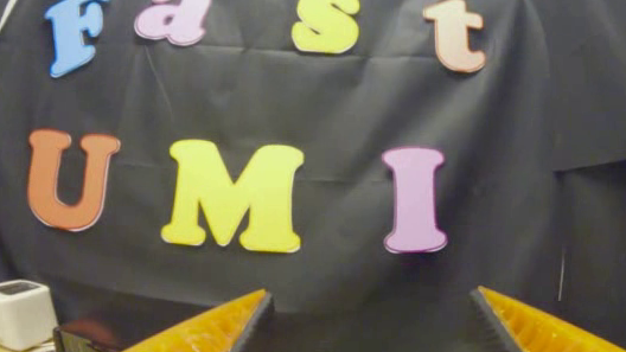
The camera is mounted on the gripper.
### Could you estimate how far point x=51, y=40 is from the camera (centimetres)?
90.5 centimetres.

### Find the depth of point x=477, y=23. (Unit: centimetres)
99.2 centimetres.

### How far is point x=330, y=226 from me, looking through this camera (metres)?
0.907 metres.

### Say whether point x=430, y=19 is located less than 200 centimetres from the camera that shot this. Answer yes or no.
Yes.

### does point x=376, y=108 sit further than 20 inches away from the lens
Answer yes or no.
Yes.

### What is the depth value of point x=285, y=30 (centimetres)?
98.7 centimetres.

